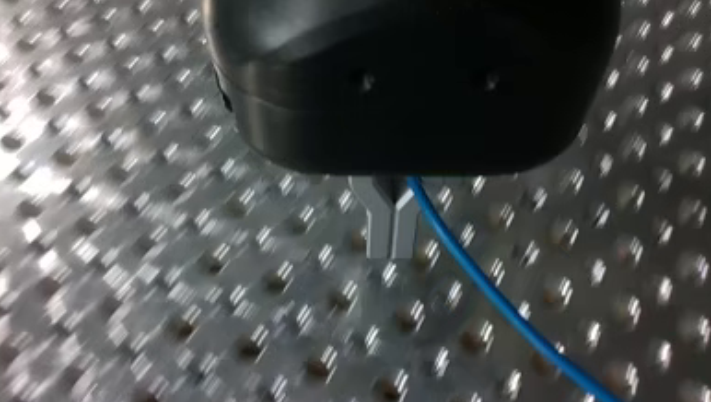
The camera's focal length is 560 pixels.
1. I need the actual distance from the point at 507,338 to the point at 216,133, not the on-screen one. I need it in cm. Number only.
11.7
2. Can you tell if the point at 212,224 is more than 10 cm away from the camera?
Yes
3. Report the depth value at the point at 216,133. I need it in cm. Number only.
19.5
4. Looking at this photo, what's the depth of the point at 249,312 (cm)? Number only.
16.2
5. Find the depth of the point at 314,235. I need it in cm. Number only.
17.6
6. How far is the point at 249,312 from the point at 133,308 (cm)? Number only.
3.3
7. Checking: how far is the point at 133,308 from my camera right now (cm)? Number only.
16.1
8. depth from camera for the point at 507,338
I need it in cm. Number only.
16.1
